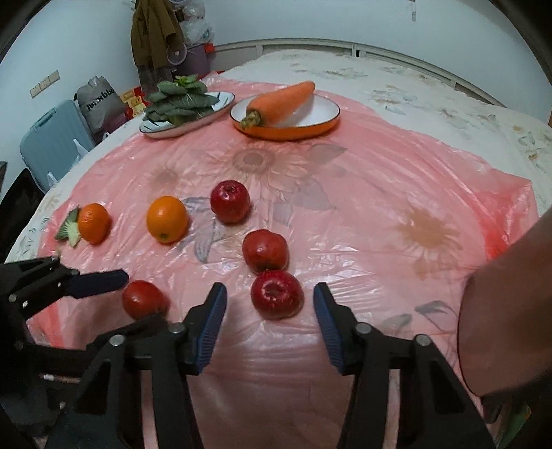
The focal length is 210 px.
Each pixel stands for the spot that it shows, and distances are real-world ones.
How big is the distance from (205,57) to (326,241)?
2202 mm

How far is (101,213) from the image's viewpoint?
0.179 metres

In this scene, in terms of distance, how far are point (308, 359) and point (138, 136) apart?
17.45 inches

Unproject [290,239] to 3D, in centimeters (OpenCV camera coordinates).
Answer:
(1.5, 0.6, 16.3)

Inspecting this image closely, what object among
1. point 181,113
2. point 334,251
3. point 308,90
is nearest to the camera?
point 334,251

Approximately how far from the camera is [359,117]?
28.3cm

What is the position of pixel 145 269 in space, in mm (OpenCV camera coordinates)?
(-107, 32, 159)

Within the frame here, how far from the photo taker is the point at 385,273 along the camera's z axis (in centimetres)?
13.9

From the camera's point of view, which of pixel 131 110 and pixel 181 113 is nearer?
pixel 181 113

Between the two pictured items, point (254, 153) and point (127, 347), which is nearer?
point (127, 347)

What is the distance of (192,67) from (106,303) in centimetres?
206.5

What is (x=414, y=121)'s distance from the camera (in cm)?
28.7

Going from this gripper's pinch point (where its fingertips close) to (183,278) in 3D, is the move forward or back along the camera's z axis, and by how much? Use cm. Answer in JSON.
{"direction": "forward", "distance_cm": 2.3}

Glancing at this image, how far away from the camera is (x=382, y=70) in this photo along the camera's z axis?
0.602 meters

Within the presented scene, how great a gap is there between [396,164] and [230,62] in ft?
6.787

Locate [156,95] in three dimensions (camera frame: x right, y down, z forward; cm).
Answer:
(-18.3, -22.0, 25.4)

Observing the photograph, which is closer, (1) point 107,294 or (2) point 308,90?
(1) point 107,294

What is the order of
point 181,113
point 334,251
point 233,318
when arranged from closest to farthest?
point 233,318 < point 334,251 < point 181,113

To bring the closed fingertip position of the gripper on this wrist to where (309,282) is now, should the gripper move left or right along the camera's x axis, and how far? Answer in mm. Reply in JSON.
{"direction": "right", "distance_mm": 26}

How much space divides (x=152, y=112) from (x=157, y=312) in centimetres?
32.7

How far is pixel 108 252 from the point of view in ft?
0.561

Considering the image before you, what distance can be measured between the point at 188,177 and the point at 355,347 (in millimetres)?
222

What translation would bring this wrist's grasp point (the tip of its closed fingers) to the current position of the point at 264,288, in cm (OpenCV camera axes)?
(-0.4, -0.3, -0.7)

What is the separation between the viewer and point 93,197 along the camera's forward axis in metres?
0.220

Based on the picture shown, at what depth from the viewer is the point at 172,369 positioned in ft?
0.175

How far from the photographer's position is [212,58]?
1.507 metres

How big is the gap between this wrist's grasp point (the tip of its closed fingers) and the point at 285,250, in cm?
3.0
